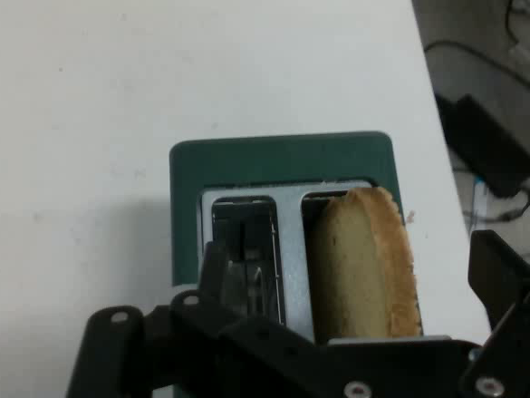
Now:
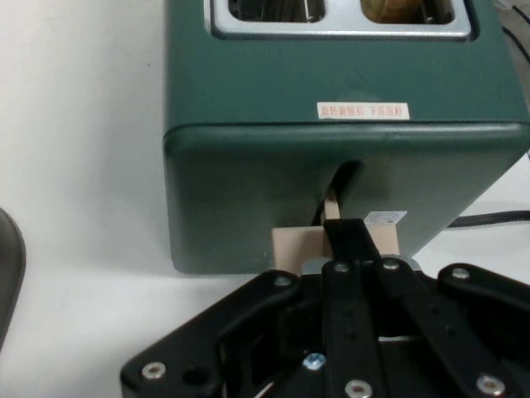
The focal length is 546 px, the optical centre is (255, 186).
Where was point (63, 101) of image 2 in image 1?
hidden
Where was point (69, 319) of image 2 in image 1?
out of view
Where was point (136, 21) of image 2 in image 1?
[156, 255]
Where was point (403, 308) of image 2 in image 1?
out of view
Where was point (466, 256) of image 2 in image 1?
out of view
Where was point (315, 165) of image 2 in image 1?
out of view
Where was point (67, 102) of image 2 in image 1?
hidden
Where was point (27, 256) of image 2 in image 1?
out of view
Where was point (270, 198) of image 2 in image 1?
out of view
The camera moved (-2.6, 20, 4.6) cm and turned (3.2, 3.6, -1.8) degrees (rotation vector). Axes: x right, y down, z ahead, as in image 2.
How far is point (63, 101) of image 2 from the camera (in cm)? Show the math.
In image 1: hidden, so can't triangulate
Depth by eye ≈ 36.6 cm
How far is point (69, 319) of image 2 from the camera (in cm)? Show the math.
In image 1: out of view, so can't triangulate
Depth by eye ≈ 30.9 cm
